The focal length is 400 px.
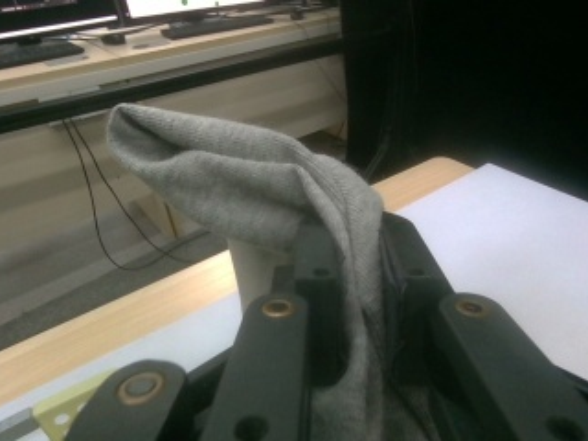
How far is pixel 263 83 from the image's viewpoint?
5.209 ft

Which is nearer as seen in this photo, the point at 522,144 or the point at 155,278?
the point at 522,144

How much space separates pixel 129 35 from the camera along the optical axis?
1.496 m

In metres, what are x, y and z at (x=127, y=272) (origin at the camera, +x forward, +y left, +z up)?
(1.470, 0.601, -0.190)

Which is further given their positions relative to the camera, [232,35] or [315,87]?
[315,87]

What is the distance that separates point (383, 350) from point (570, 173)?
3.635ft

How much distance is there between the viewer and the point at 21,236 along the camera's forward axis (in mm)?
1255

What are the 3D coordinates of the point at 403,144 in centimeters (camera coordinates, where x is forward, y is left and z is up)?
(156.4, -43.6, 30.4)

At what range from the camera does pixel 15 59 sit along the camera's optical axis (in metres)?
1.248

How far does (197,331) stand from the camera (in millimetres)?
425

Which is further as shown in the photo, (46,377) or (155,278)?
(155,278)

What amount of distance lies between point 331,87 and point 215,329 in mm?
1560

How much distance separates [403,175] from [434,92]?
30.23 inches

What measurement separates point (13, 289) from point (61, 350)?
4.018ft

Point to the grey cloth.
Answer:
(247, 179)

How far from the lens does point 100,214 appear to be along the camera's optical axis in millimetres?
1449

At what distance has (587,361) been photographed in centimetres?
35.9

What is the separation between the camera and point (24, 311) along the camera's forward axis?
1343 millimetres
